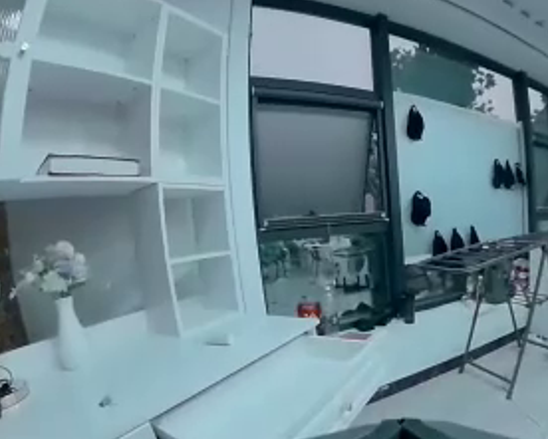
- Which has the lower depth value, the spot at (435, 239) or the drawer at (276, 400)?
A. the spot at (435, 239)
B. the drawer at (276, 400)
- B
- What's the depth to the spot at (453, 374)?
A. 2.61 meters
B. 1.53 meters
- B
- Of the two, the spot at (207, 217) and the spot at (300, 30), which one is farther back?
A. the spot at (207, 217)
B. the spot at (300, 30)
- B
